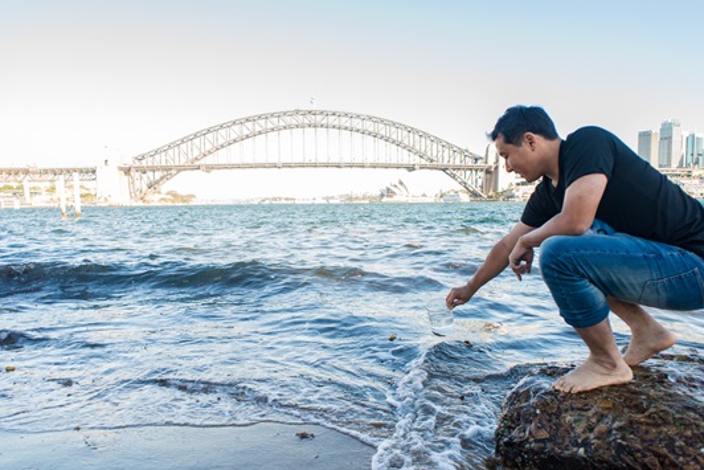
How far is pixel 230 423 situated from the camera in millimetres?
2062

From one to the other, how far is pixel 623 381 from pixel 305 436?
1.16 meters

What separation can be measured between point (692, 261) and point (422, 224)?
18.3 metres

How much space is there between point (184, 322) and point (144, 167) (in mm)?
72083

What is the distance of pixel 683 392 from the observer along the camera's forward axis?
1675mm

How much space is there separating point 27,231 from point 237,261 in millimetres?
14200

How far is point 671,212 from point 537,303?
3032mm

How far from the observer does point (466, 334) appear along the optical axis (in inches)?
139

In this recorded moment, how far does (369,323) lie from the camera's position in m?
3.92

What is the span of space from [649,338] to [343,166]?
62305mm

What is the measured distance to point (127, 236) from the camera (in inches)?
575

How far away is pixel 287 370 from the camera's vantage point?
2774mm

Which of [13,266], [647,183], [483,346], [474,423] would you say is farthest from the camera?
[13,266]

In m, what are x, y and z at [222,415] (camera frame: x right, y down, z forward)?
(-0.54, 0.75, 2.15)

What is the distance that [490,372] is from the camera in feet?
8.80

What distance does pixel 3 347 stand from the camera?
329 cm

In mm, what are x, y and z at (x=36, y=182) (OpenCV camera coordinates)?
(-45013, -7541, 73466)

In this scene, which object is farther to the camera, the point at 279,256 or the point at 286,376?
the point at 279,256

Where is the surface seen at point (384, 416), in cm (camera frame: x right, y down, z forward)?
(14, 76, 216)

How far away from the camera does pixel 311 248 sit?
1010 centimetres

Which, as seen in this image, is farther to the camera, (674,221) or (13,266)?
(13,266)

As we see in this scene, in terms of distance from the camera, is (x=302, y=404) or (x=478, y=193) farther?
(x=478, y=193)

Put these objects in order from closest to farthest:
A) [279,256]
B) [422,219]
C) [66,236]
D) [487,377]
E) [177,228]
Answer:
[487,377] < [279,256] < [66,236] < [177,228] < [422,219]
